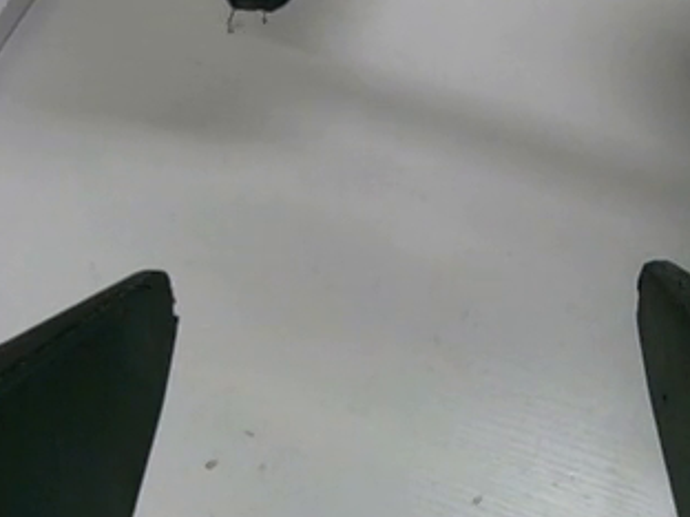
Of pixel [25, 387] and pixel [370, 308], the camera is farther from pixel [370, 308].
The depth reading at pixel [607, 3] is 550 mm.
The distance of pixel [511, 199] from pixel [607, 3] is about 165 mm.
